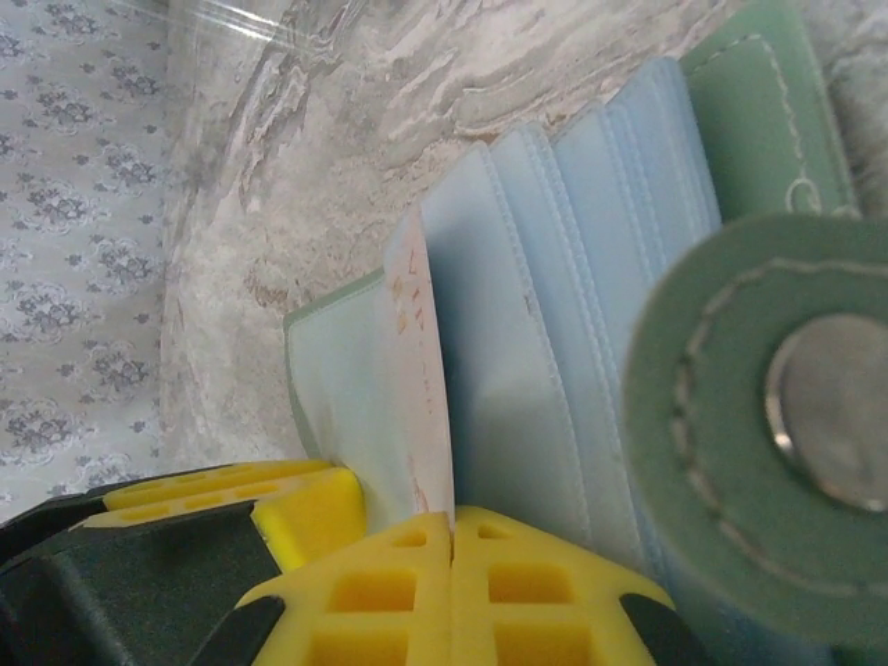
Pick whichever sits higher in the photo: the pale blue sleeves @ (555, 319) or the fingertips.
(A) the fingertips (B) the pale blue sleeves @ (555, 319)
(B) the pale blue sleeves @ (555, 319)
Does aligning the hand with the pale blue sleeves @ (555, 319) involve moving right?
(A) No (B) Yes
(B) Yes
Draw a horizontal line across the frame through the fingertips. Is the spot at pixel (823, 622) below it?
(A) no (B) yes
(B) yes
